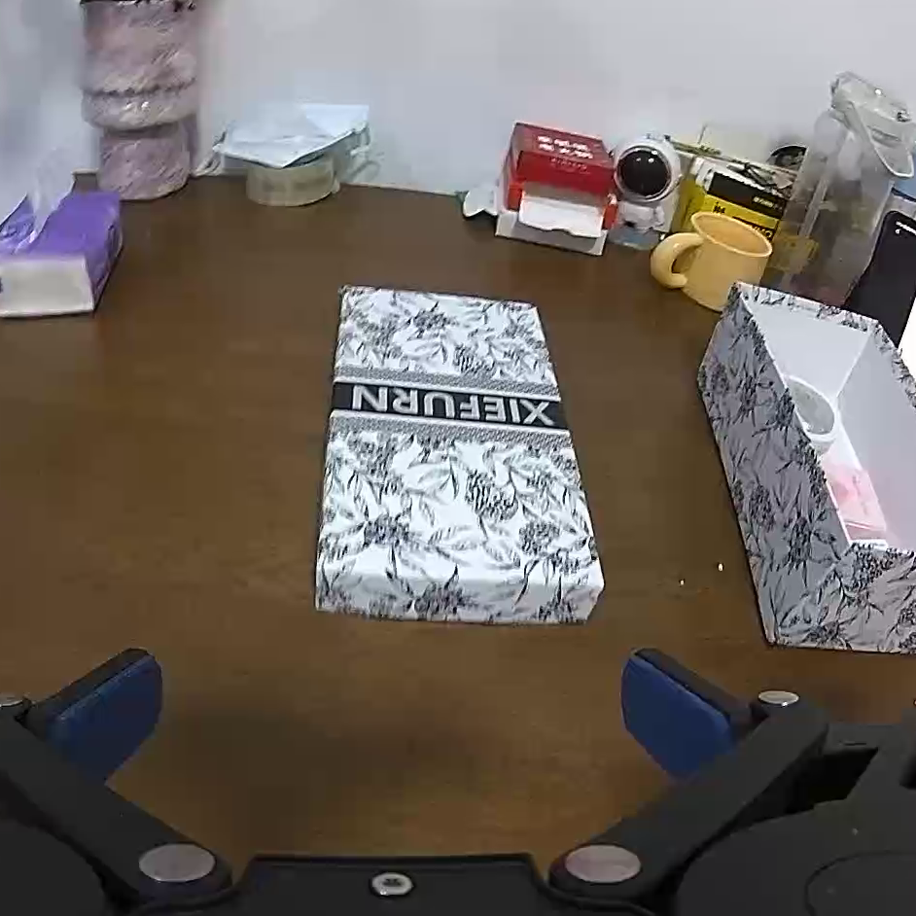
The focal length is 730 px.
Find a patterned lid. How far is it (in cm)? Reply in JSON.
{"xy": [456, 455], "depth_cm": 44.2}
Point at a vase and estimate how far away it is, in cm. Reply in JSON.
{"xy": [140, 95], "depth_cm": 63.7}
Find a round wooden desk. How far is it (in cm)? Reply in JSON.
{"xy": [4, 499], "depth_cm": 42.8}
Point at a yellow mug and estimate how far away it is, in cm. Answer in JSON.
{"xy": [714, 261], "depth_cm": 65.9}
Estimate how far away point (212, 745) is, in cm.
33.7
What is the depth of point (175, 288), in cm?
61.2
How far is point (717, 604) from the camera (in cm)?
42.8
